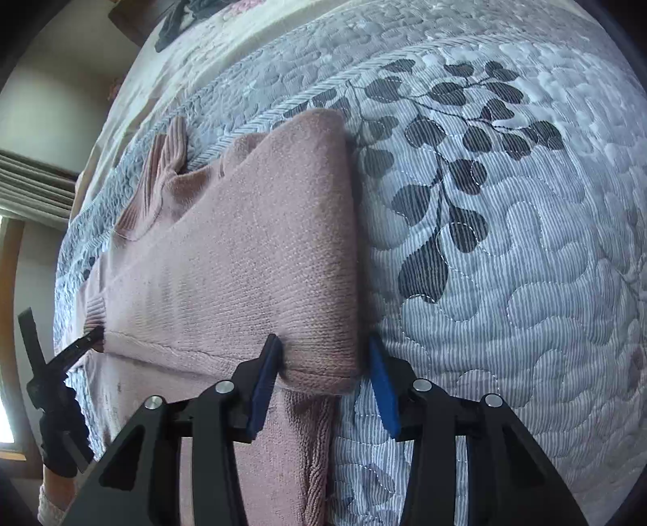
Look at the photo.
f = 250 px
Question: How far from the camera would you say pixel column 438, row 268 is? (in cm) Reply in plain English.
Answer: Pixel column 438, row 268 sits about 9.9 centimetres away.

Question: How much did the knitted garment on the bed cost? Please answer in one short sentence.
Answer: The price of the garment cannot be determined from the photo.

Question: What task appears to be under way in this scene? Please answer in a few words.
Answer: Folding a knitted garment

Question: in the picture how much farther away pixel column 469, row 213 is than pixel column 507, row 365
(in cm) Reply in plain English.
Answer: About 2.0 centimetres.

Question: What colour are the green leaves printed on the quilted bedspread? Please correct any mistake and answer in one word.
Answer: Grey

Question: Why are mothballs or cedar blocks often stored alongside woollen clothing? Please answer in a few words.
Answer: To deter moths

Question: Please report the distance between the lens and pixel column 354, row 120. (in cm) Reply in plain English.
Answer: It's about 13.7 centimetres away.

Question: Which is closest to the camera between pixel column 275, row 275 and the quilted bed at pixel column 506, row 243? Reply in plain English.
Answer: The quilted bed at pixel column 506, row 243, I think.

